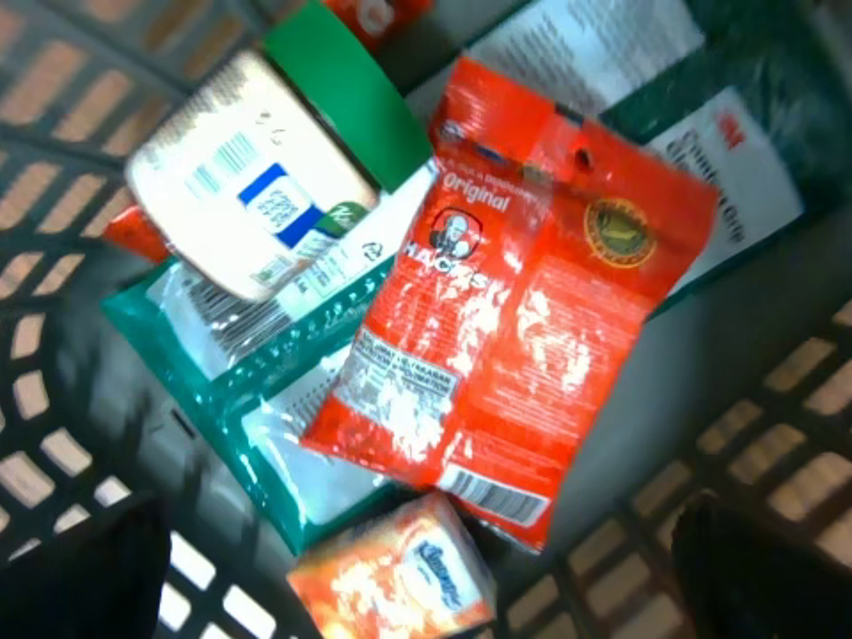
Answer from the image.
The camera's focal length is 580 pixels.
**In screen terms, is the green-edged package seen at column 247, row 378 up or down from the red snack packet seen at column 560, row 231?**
down

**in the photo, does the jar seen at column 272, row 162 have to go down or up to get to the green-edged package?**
down

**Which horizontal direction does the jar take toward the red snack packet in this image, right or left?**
right

